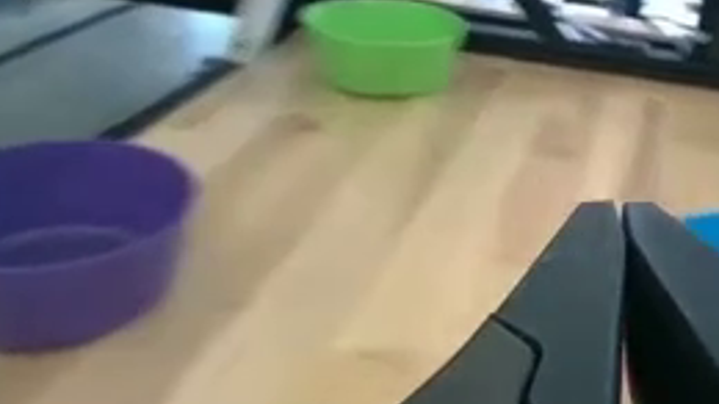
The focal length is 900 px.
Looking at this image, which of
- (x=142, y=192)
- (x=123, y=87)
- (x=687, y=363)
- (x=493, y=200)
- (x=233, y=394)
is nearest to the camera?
(x=687, y=363)

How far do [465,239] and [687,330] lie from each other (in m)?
0.411

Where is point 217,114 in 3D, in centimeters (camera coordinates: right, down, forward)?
(-9.1, -5.9, 62.7)

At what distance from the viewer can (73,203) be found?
0.476 meters

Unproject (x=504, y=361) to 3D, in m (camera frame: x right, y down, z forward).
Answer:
(0.011, 0.012, 0.068)

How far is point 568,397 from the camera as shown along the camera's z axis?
63 mm

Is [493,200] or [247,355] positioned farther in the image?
[493,200]

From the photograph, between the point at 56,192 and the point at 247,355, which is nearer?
the point at 247,355

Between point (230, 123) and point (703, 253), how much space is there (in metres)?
0.548

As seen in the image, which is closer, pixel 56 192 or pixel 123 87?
pixel 56 192

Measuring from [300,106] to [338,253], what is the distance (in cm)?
20.1

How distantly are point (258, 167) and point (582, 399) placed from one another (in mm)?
503

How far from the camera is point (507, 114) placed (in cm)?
64.4

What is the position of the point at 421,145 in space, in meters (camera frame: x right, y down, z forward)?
(0.042, -0.037, 0.594)

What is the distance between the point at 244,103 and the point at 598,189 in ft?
0.839

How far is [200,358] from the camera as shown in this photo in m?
0.397

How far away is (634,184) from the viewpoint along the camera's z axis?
1.800 ft

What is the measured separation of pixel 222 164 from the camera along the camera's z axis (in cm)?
56.2

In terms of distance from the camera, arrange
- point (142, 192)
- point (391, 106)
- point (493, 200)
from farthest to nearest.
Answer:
point (391, 106)
point (493, 200)
point (142, 192)

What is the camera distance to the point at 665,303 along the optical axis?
8.0 centimetres

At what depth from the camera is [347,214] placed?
1.664ft

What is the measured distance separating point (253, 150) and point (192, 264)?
134mm

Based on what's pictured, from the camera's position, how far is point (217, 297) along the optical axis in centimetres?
43.6
